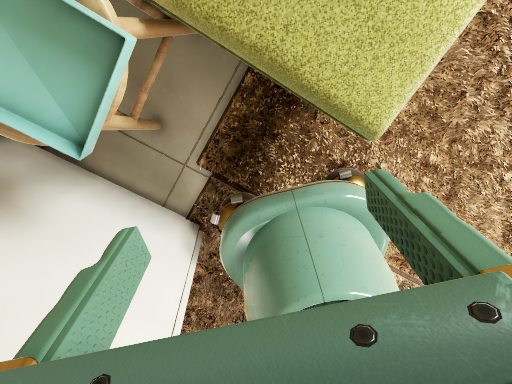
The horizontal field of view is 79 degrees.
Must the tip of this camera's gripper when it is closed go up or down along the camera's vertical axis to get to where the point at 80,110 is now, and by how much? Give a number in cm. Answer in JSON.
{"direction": "up", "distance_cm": 13.9}

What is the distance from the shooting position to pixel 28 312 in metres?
0.556

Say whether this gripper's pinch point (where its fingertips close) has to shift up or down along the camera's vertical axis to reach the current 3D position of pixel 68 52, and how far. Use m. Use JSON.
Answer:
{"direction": "up", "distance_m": 0.214}

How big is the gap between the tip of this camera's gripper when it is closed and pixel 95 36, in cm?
43.4

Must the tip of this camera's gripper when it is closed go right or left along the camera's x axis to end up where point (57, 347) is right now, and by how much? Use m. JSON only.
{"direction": "left", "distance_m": 0.055}

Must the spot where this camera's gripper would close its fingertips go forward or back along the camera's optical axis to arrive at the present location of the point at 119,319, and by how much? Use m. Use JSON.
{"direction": "back", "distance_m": 0.032}

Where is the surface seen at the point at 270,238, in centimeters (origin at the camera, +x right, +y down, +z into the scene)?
(3.4, 10.8, 72.3)

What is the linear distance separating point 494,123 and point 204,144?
0.907 meters

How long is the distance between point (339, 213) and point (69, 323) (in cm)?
71.5

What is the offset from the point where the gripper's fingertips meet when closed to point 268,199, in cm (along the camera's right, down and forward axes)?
(3.5, 0.7, 66.6)

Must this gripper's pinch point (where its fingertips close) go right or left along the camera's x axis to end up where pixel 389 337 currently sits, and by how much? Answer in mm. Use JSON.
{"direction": "right", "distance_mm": 25}

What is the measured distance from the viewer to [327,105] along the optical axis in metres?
0.580

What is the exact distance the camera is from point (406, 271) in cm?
120.3

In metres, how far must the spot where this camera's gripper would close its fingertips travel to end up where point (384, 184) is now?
0.062

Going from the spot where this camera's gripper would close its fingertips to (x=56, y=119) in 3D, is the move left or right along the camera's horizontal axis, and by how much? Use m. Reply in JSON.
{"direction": "left", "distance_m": 0.312}

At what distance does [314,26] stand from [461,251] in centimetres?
51.9

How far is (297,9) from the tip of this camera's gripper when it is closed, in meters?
0.470

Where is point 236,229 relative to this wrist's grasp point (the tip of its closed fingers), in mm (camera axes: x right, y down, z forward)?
(-48, 84, 646)

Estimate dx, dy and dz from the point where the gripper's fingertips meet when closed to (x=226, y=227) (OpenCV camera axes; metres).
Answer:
(-0.077, 0.083, 0.681)

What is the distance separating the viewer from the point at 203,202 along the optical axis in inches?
41.29
